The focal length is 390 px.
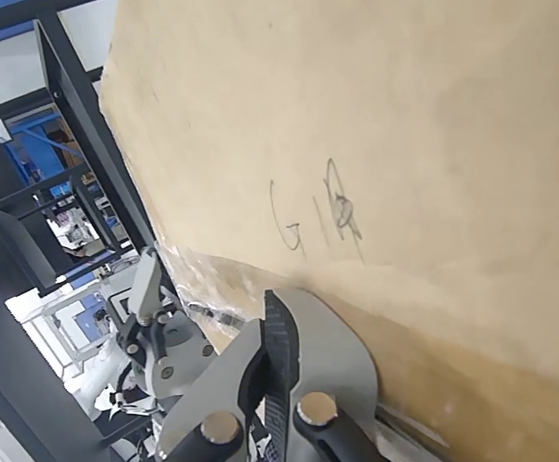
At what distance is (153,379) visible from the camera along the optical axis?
0.285m

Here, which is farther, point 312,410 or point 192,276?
point 192,276

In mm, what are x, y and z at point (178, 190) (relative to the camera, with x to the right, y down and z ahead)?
(-40, -14, 157)

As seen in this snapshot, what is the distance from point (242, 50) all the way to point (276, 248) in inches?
1.89

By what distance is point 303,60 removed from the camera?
67 mm

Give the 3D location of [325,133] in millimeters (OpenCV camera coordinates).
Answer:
(8, -16, 70)

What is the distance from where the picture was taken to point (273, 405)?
10.8 centimetres

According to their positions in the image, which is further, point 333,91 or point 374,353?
point 374,353

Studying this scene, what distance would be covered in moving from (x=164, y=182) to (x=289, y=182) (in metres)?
0.095

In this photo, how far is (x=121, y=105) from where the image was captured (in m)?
0.169

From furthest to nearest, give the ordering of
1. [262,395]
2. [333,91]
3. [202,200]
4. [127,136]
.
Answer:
[127,136] → [202,200] → [262,395] → [333,91]

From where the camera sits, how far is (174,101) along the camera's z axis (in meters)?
0.120

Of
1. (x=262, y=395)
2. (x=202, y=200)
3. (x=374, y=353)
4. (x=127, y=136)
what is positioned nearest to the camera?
(x=374, y=353)

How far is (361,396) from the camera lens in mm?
85

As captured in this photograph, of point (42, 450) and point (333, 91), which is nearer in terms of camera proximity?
point (333, 91)

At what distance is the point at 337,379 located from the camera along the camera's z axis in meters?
0.086

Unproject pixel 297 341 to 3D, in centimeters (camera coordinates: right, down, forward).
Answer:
(0.4, 2.7, 9.2)

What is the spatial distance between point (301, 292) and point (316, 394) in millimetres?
31

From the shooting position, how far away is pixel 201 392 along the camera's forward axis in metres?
0.093

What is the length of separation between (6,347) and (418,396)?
78.3 centimetres

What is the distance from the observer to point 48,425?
61.3cm

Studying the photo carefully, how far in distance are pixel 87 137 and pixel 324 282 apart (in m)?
0.803
